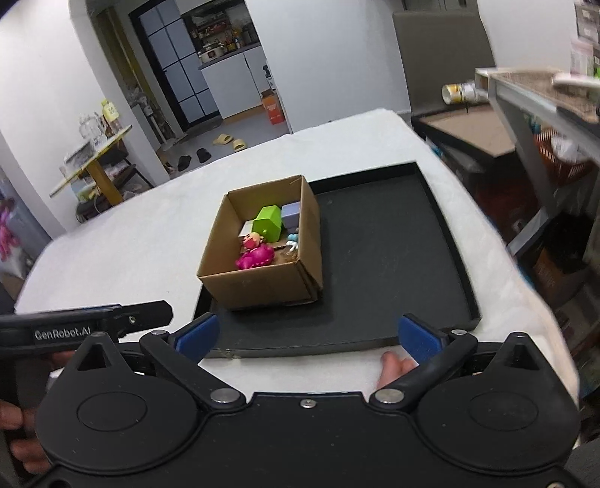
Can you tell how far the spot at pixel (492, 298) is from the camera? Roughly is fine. Approximately 32 centimetres.
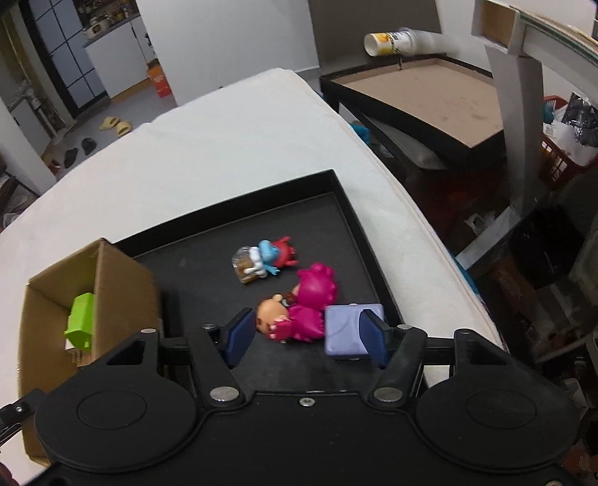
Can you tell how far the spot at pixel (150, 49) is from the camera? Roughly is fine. Approximately 169 centimetres.
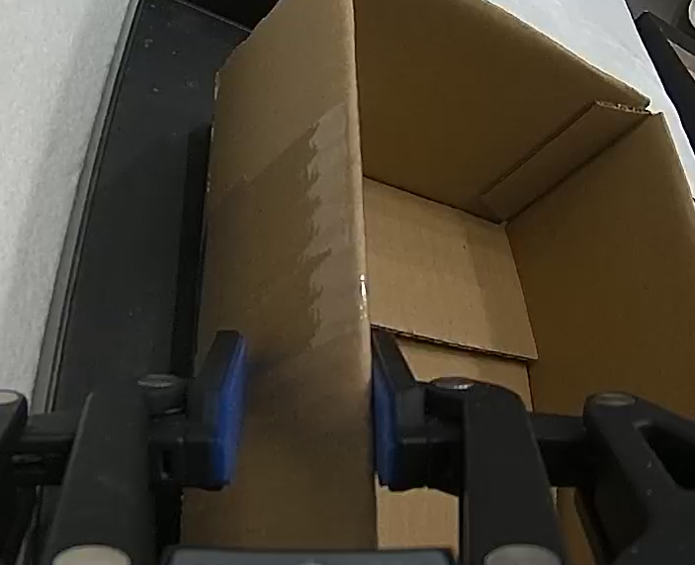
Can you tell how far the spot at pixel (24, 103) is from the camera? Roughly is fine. Approximately 24 centimetres.
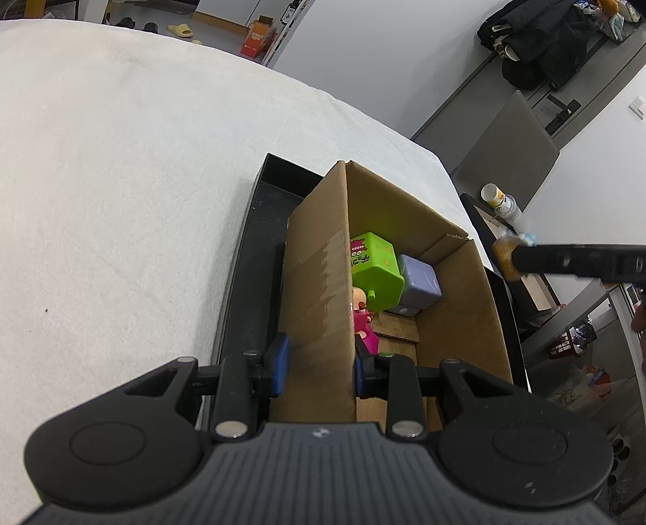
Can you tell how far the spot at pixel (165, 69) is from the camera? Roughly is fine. Approximately 35 centimetres.
